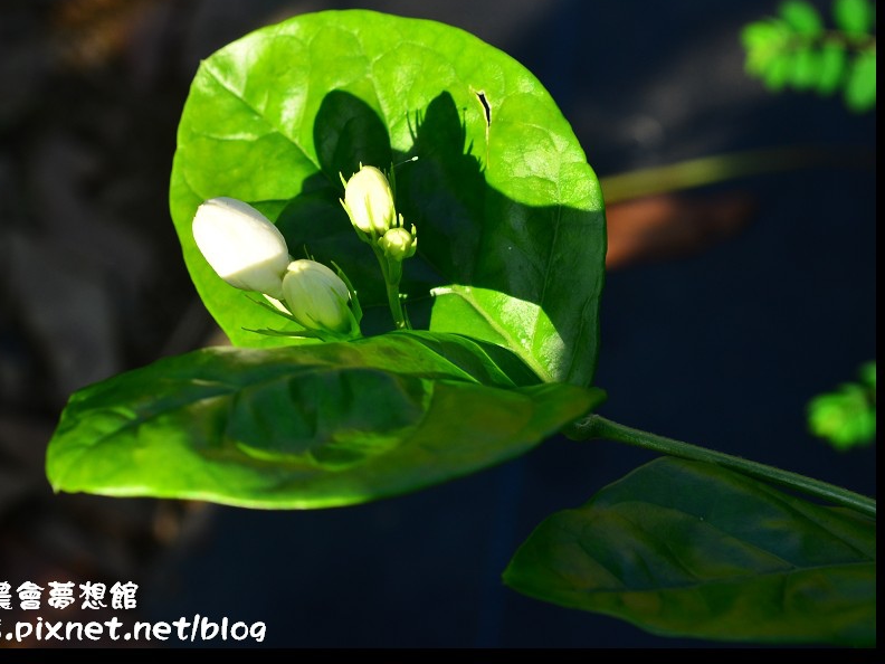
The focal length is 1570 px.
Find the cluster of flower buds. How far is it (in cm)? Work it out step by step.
Position in the image: (306, 277)
Endpoints: (203, 254), (411, 254)
Size in the image = 411 − 203 = 208 px
True size ≈ 2.9 cm
Distance = focal length × true size / size in the image = 1570 × 2.9 / 208 = 21.9 cm
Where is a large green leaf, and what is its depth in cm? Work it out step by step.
Position in the image: (307, 424)
Endpoints: (51, 442), (600, 396)
Size in the image = √((600 − 51)² + (442 − 396)²) = 551 px
True size ≈ 6.7 cm
Distance = focal length × true size / size in the image = 1570 × 6.7 / 551 = 19.1 cm
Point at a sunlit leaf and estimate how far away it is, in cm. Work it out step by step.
Position in the image: (445, 179)
Endpoints: (194, 79), (602, 272)
Size in the image = √((602 − 194)² + (272 − 79)²) = 451 px
True size ≈ 6.6 cm
Distance = focal length × true size / size in the image = 1570 × 6.6 / 451 = 23.0 cm
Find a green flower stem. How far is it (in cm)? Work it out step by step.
Position in the image: (716, 457)
Endpoints: (576, 423), (875, 505)
Size in the image = √((875 − 576)² + (505 − 423)²) = 310 px
True size ≈ 4.0 cm
Distance = focal length × true size / size in the image = 1570 × 4.0 / 310 = 20.3 cm
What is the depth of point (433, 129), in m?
0.230
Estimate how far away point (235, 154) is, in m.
0.236
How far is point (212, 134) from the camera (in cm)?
23.6
